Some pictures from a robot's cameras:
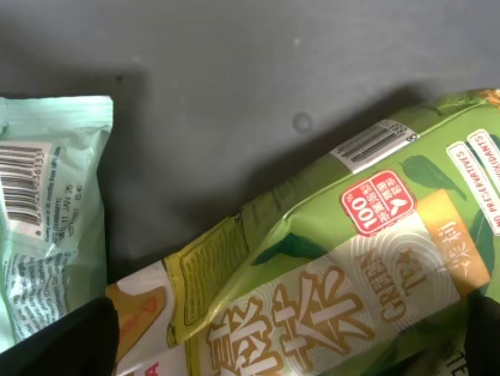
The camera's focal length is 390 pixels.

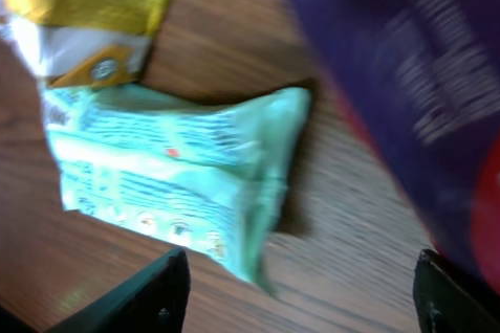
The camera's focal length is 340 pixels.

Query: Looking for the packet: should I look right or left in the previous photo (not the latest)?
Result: right
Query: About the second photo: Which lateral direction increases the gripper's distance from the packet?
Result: right
